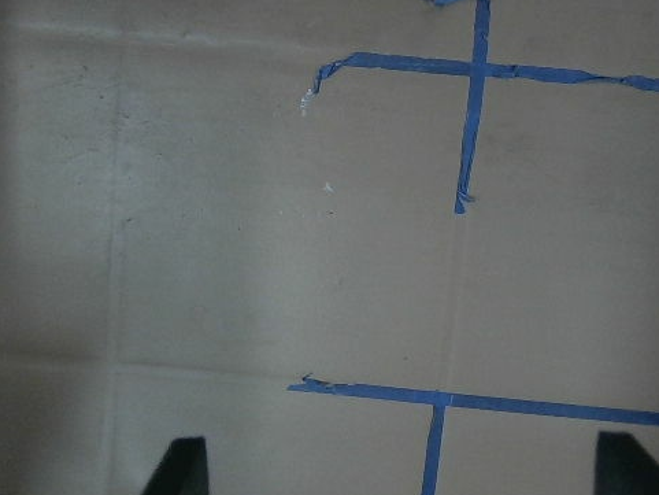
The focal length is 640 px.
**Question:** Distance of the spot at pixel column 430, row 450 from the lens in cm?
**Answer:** 48.4 cm or so.

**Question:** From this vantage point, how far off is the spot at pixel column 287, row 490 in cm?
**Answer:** I'd say 49.6 cm.

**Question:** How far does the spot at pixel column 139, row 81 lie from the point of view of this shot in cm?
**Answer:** Close to 45.5 cm.

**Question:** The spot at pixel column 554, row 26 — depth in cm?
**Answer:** I'd say 43.1 cm.

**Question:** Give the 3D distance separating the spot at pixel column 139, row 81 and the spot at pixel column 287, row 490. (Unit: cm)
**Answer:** The distance is about 32.3 cm.

